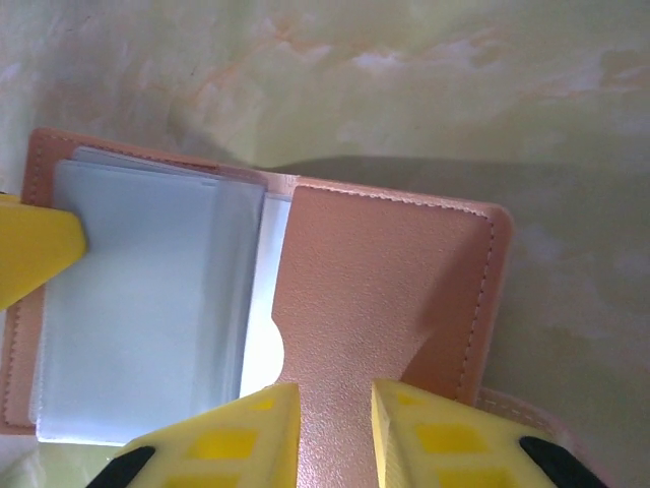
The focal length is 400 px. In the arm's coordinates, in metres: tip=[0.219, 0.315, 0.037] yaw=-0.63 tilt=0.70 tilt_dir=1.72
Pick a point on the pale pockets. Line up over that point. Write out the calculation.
Pale pockets: at (152, 295)
Spot straight below the gripper: (349, 391)
Offset right in the picture: about -0.065 m
Offset up in the picture: about 0.023 m
Picture right, in the arm's axes = (cos(yaw), sin(yaw)) = (cos(-0.63), sin(-0.63)) = (0.808, -0.589)
Picture up, in the arm's axes = (-sin(yaw), cos(yaw)) = (0.589, 0.808)
Move = offset right * picture right + offset up * picture up = -0.065 * (0.808, -0.589) + 0.023 * (0.589, 0.808) = (-0.039, 0.057) m
Target = tip + move = (0.219, 0.315) + (-0.039, 0.057) = (0.180, 0.372) m
Length of the move = sqrt((-0.039)^2 + 0.057^2) = 0.069 m
Lined up to begin with (within 0.02 m)? 0.069 >= 0.02, so no
